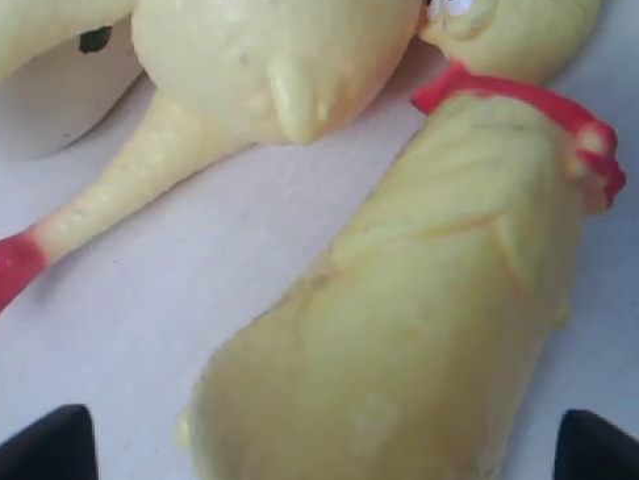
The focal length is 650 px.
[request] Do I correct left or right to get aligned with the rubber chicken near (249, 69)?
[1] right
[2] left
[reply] [2] left
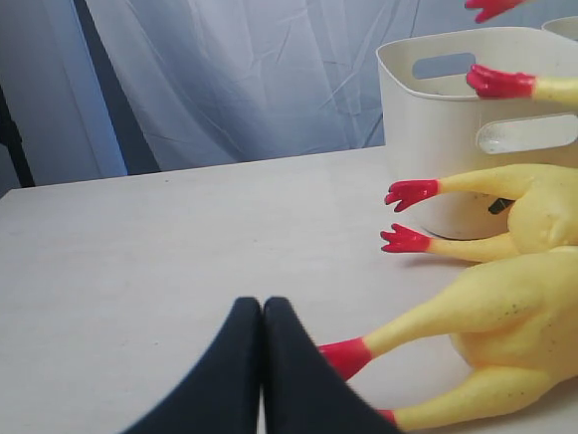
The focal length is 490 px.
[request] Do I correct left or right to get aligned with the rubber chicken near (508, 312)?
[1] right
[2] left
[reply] [1] right
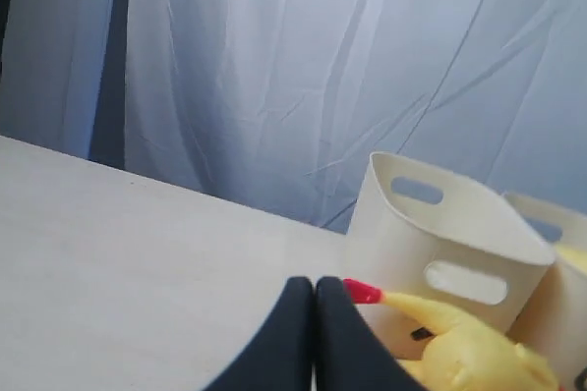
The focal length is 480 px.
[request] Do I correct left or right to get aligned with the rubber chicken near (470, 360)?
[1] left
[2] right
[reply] [2] right
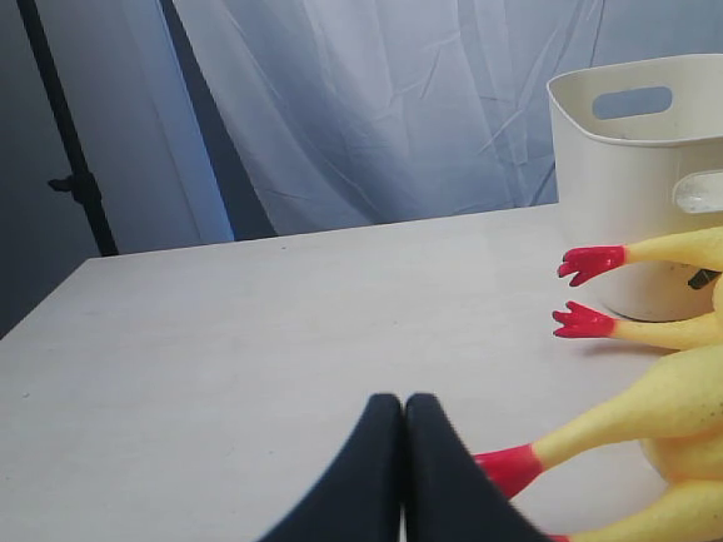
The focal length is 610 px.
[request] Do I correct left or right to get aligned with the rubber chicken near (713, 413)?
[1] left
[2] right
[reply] [2] right
